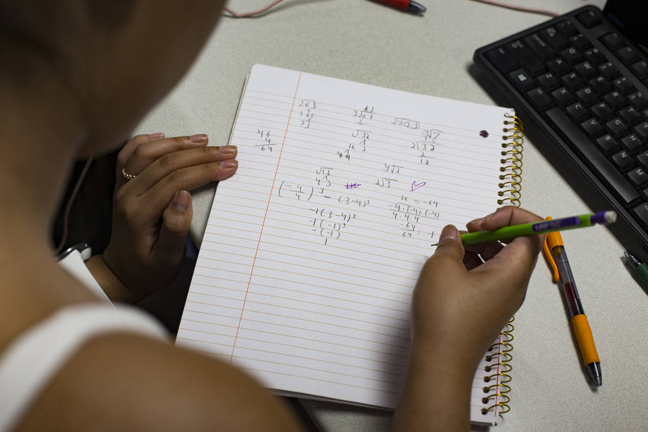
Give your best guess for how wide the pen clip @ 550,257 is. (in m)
That'd be about 0.006 metres.
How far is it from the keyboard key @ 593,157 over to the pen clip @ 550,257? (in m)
Close to 0.085 metres.
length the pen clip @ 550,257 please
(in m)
0.046 metres.
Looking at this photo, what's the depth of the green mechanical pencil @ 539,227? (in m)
The green mechanical pencil @ 539,227 sits about 0.439 metres away.
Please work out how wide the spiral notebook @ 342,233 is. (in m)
I'd estimate 0.218 metres.
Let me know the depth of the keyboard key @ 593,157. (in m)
The depth is 0.535 metres.
